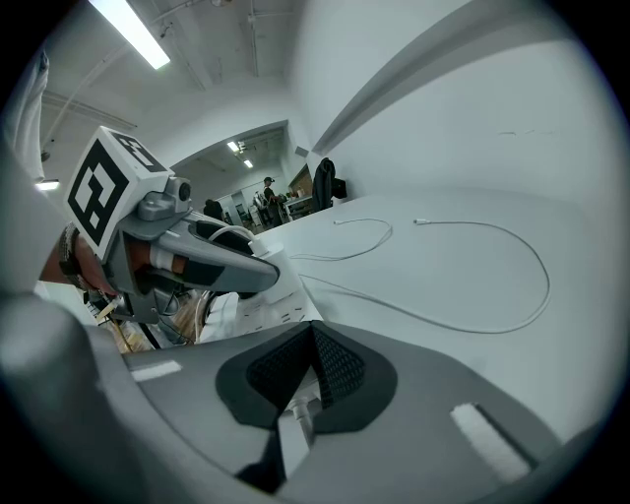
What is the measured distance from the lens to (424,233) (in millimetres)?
252

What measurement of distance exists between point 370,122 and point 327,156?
119.6 cm

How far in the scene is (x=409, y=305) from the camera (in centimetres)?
13.4

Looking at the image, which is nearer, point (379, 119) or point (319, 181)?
point (379, 119)

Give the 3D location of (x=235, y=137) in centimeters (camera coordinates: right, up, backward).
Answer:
(-135.7, 191.0, -198.9)

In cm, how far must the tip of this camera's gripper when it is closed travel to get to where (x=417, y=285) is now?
13.7

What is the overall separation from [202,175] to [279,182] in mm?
2844

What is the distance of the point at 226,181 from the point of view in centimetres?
451.9

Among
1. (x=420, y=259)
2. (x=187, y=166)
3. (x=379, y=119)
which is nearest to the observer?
(x=420, y=259)

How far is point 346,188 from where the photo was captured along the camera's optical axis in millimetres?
1931

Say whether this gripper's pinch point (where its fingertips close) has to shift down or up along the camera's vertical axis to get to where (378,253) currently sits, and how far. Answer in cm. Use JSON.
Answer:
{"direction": "up", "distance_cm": 4.5}

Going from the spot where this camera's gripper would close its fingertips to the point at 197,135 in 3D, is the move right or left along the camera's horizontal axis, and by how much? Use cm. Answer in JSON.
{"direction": "left", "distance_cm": 198.1}

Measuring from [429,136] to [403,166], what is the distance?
0.314 meters

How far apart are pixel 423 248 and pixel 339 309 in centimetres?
17.4

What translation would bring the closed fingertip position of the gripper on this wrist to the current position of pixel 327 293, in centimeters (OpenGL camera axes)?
(2.3, -0.9, -9.1)

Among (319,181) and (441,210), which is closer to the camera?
(441,210)

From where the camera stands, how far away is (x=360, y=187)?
5.228 ft

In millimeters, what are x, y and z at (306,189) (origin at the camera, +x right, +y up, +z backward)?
(-273, 1889, -4491)

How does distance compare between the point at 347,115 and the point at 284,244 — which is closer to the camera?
the point at 284,244

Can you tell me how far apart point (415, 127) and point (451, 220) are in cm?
86.3

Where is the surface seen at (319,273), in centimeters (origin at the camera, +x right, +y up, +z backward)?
(0.7, -4.2, -25.3)

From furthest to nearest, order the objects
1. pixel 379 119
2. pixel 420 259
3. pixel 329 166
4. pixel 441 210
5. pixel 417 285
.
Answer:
1. pixel 329 166
2. pixel 379 119
3. pixel 441 210
4. pixel 420 259
5. pixel 417 285

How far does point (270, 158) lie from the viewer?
4.645 m

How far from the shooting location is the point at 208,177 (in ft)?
14.067

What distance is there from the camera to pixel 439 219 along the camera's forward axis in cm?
28.6

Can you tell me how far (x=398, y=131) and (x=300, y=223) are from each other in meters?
0.969

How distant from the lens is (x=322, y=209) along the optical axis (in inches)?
64.87
